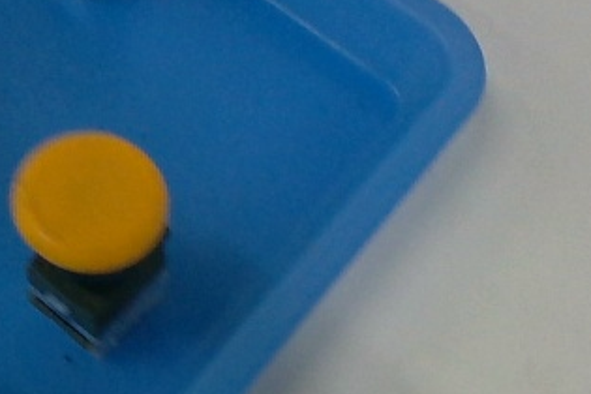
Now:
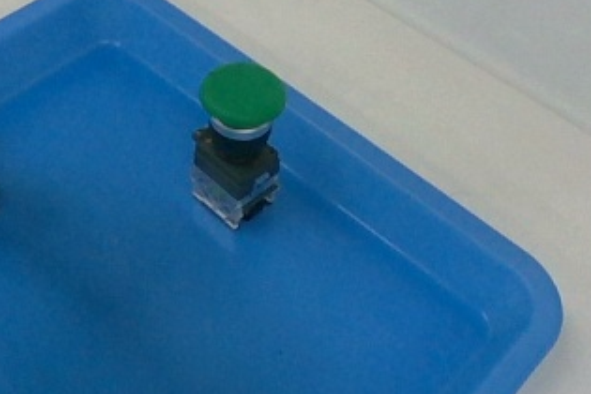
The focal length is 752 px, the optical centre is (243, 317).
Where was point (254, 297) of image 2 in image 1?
[111, 74]
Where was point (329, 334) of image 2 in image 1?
[205, 117]
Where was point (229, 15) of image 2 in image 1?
out of view
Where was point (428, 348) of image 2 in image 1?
[327, 130]
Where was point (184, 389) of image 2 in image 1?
hidden
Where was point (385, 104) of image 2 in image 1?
out of view
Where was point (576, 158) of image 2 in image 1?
out of view
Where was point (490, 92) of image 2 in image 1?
out of view
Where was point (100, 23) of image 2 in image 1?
out of view
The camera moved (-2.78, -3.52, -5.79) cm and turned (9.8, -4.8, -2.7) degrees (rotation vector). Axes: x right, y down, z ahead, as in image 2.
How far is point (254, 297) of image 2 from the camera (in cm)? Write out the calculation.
In image 1: (111, 74)
Lens distortion: small
Without the rotation = (111, 74) rotated by (-9.8, 4.8, 2.7) degrees = (187, 207)
Parallax in y = 207 - 297 = -90 px
Pixels from centre = 207 - 317 = -110 px
Depth = (focal length · move down - pixels from centre · move ahead) / parallax = (752 · (-3.52) - (-110) · (-5.79)) / (-90) = (-2647.04 - 636.9) / (-90) = -3283.94 / (-90) = 36.5 cm
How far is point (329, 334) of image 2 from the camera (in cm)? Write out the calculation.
In image 1: (205, 117)
Lens distortion: small
Without the rotation = (205, 117) rotated by (-9.8, 4.8, 2.7) degrees = (275, 250)
Parallax in y = 250 - 334 = -84 px
Pixels from centre = 250 - 317 = -67 px
Depth = (focal length · move down - pixels from centre · move ahead) / parallax = (752 · (-3.52) - (-67) · (-5.79)) / (-84) = (-2647.04 - 387.93) / (-84) = -3034.97 / (-84) = 36.1 cm
